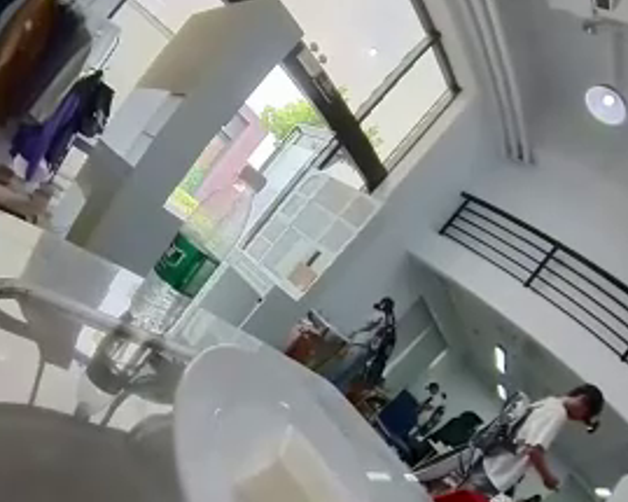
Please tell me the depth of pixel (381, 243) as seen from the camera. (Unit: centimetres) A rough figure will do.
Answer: 507 centimetres
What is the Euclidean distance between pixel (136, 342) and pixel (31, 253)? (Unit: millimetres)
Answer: 169 millimetres
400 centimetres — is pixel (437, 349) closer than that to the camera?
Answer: no
